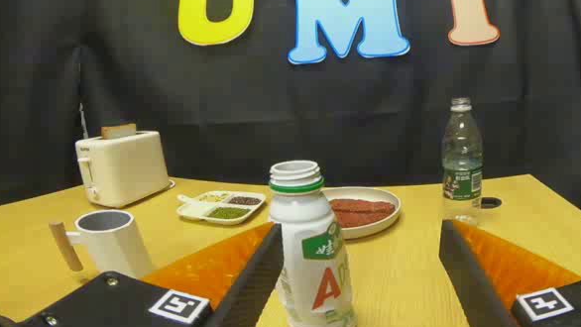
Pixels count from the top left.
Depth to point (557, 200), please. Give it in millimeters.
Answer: Roughly 452mm.
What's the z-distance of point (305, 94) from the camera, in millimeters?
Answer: Roughly 899mm.
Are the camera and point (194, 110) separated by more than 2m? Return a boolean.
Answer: False
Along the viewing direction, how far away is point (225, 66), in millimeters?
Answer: Roughly 951mm.
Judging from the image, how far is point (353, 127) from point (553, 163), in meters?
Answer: Roughly 0.594m.
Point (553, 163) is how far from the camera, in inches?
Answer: Roughly 27.1in.
